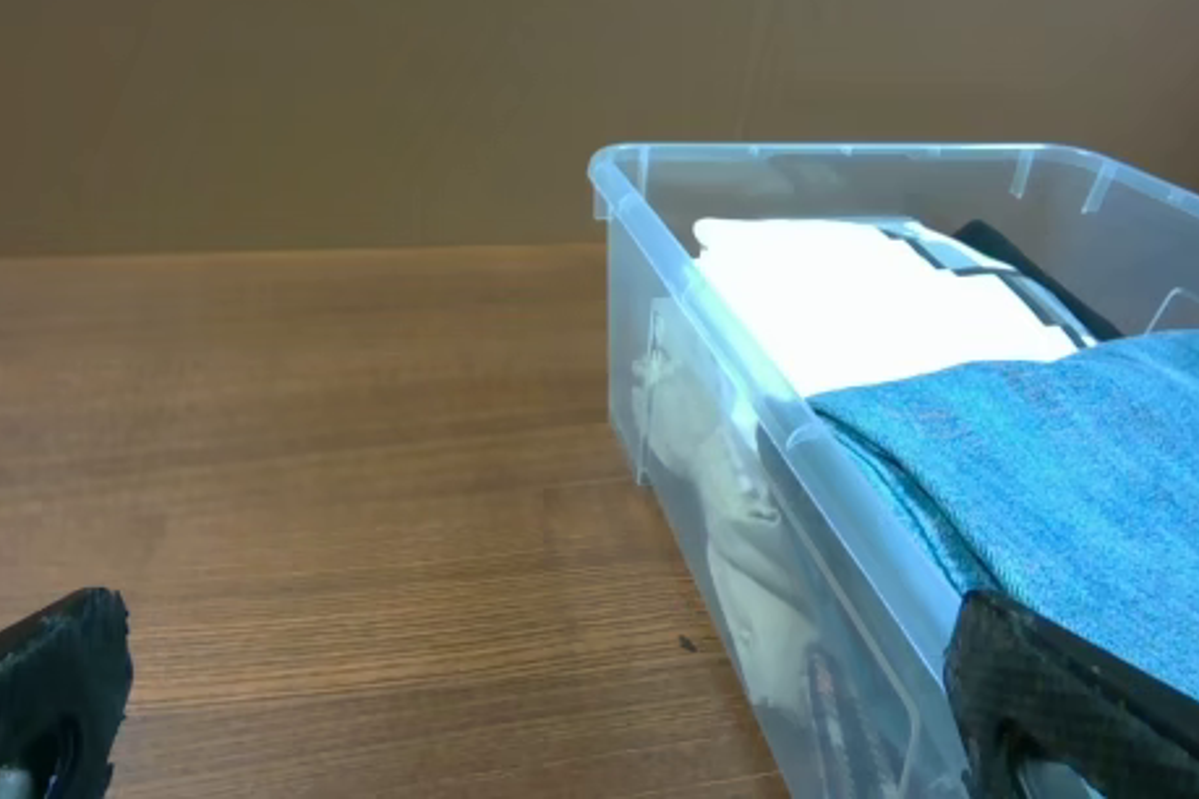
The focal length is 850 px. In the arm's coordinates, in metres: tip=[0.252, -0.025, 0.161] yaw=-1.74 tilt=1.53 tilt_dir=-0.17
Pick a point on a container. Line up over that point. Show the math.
Container: at (1179, 265)
Spot straight below the gripper: below the picture
Offset right in the picture: about 0.299 m
Offset up in the picture: about 0.296 m
Picture right, in the arm's axes = (cos(yaw), sin(yaw)) = (cos(-1.74), sin(-1.74)) = (-0.168, -0.986)
Picture up, in the arm's axes = (-sin(yaw), cos(yaw)) = (0.986, -0.168)
Move = offset right * picture right + offset up * picture up = 0.299 * (-0.168, -0.986) + 0.296 * (0.986, -0.168) = (0.242, -0.345) m
Goal = tip + move = (0.252, -0.025) + (0.242, -0.345) = (0.494, -0.370) m
Distance to move = sqrt(0.242^2 + (-0.345)^2) = 0.421 m
Lined up before the move (within 0.02 m)? 0.421 >= 0.02, so no
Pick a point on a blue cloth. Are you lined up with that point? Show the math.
Blue cloth: at (1132, 481)
Spot straight below the gripper: below the picture
Offset right in the picture: about 0.160 m
Offset up in the picture: about 0.111 m
Picture right, in the arm's axes = (cos(yaw), sin(yaw)) = (cos(-1.74), sin(-1.74)) = (-0.168, -0.986)
Picture up, in the arm's axes = (-sin(yaw), cos(yaw)) = (0.986, -0.168)
Move = offset right * picture right + offset up * picture up = 0.160 * (-0.168, -0.986) + 0.111 * (0.986, -0.168) = (0.083, -0.176) m
Goal = tip + move = (0.252, -0.025) + (0.083, -0.176) = (0.335, -0.201) m
Distance to move = sqrt(0.083^2 + (-0.176)^2) = 0.195 m
Lined up (within 0.02 m)? 0.195 >= 0.02, so no
